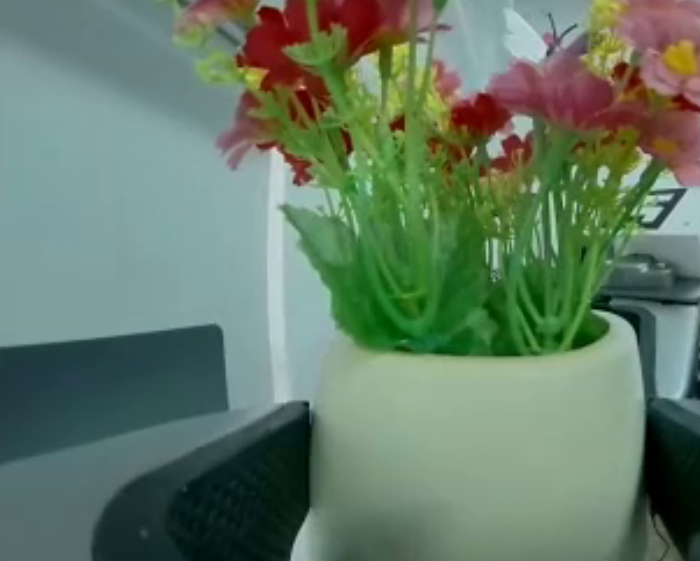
Q1. How do the spot at (466, 36) and the spot at (219, 212) compare, which is closer to the camera?
(A) the spot at (466, 36) (B) the spot at (219, 212)
A1. (B) the spot at (219, 212)

Q2. distance camera the spot at (570, 271)
(A) 7.6 centimeters (B) 3.9 centimeters (C) 5.4 centimeters (D) 2.7 centimeters
A2. (A) 7.6 centimeters

Q3. Depth of the spot at (540, 371) from the viewer?
(A) 6.5 centimeters (B) 10.9 centimeters
A3. (A) 6.5 centimeters

